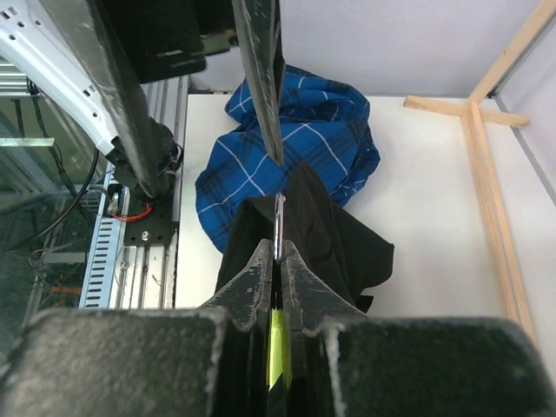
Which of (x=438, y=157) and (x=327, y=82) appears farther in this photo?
(x=438, y=157)

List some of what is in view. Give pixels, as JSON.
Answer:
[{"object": "screwdriver", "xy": [276, 348]}]

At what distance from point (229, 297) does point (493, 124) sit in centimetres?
85.8

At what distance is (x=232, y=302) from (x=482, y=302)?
579mm

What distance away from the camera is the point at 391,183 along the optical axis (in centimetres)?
63.9

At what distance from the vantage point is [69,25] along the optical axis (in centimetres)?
12.6

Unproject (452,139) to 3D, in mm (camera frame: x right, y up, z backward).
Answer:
(364, 147, -716)

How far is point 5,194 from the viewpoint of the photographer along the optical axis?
1056 mm

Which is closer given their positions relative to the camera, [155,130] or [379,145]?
[155,130]

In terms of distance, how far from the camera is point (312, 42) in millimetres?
705

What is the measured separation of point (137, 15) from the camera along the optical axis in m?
0.158

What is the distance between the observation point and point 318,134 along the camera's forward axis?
1.733ft

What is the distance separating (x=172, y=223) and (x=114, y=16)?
0.421 m

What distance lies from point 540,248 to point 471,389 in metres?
0.729

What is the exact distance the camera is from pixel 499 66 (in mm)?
643

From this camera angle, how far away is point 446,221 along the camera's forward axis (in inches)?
23.95

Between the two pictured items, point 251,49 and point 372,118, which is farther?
point 372,118

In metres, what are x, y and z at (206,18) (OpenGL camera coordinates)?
(-0.040, 0.102, -0.180)
